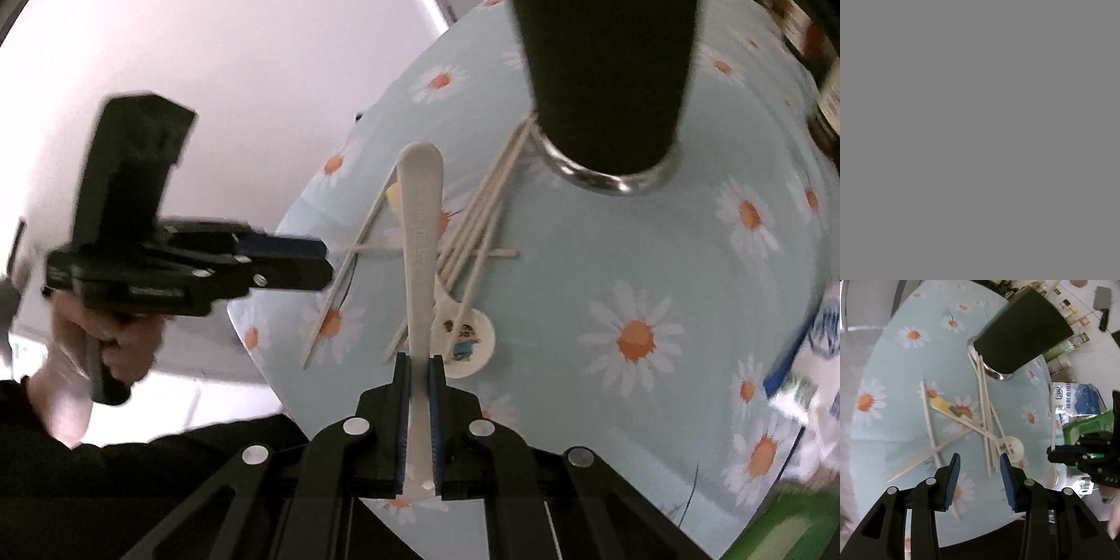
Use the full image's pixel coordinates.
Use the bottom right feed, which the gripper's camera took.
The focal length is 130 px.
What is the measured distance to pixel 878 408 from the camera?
0.122m

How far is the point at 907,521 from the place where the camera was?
0.349ft

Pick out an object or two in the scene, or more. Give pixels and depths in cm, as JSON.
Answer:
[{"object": "cartoon-printed spoon", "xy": [1010, 445], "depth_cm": 21.0}, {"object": "round table", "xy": [879, 383], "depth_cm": 12.7}, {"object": "dark holder", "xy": [1019, 334], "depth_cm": 15.4}]

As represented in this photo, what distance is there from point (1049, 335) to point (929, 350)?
0.592ft

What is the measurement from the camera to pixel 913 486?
12.2 centimetres

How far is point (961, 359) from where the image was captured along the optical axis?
0.678ft

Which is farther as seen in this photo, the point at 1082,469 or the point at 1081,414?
the point at 1081,414

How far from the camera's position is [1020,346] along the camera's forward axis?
172 millimetres

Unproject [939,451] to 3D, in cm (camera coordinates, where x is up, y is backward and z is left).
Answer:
(-3.8, -15.1, 4.8)

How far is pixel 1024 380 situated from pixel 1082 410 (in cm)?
20.3

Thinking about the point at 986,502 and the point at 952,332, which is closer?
the point at 986,502

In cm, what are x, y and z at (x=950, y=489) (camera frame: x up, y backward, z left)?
(-4.4, -7.4, 1.9)

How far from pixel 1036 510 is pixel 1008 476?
0.035 meters

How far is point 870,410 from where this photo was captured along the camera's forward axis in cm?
11.5

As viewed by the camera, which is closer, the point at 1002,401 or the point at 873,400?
the point at 873,400

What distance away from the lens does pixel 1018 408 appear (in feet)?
0.826

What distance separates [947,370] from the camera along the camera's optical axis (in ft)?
0.612

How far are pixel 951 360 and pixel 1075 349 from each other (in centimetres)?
46.3
